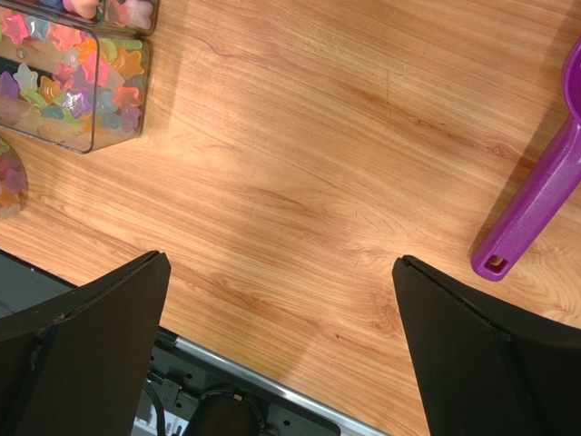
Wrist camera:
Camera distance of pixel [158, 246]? 341 millimetres
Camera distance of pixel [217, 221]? 321 millimetres
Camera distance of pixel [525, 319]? 85 millimetres
